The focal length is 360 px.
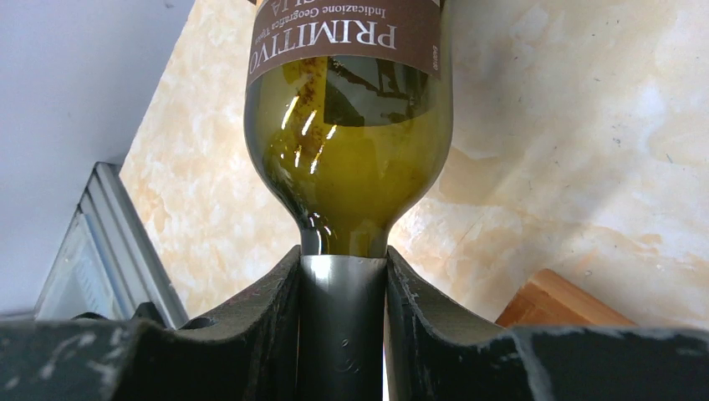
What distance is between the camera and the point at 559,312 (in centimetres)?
11.7

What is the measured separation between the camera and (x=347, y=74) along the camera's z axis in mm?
105

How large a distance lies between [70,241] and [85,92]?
8.31 inches

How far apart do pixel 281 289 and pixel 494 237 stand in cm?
11.9

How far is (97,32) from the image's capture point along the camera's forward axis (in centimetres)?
36.1

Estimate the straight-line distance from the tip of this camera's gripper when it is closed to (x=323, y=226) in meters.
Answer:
0.04

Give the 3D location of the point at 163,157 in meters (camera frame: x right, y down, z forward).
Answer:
(-0.192, -0.046, 0.361)

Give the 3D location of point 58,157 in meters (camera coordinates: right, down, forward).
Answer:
(-0.348, -0.053, 0.418)

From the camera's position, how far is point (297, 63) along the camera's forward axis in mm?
107

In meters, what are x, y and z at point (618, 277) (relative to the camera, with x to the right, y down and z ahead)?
(0.108, 0.031, 0.147)

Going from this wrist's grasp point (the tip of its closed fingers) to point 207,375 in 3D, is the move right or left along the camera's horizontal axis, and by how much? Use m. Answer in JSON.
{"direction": "left", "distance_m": 0.016}

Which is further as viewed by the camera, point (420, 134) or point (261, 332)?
point (420, 134)

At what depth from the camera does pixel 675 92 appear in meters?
0.14

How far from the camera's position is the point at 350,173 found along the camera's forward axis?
0.351ft

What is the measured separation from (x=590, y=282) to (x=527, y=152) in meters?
0.06

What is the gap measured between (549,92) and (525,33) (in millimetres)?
33

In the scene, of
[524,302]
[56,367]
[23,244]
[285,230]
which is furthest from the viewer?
[23,244]

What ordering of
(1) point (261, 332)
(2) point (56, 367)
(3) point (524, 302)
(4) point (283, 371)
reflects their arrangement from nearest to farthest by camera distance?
1. (2) point (56, 367)
2. (1) point (261, 332)
3. (4) point (283, 371)
4. (3) point (524, 302)

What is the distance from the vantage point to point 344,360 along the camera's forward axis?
0.11m

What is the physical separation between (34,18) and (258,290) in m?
0.40

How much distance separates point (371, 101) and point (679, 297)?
139 millimetres

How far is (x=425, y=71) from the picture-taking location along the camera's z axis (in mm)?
112

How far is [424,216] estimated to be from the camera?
0.20 m

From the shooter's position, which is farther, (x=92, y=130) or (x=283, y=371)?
(x=92, y=130)

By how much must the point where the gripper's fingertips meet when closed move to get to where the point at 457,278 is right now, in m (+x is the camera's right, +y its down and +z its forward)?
(0.057, 0.018, 0.036)

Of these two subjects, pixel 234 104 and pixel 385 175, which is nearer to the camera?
pixel 385 175

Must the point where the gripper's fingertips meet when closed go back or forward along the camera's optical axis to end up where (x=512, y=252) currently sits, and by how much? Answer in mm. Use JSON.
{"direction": "forward", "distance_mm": 22}
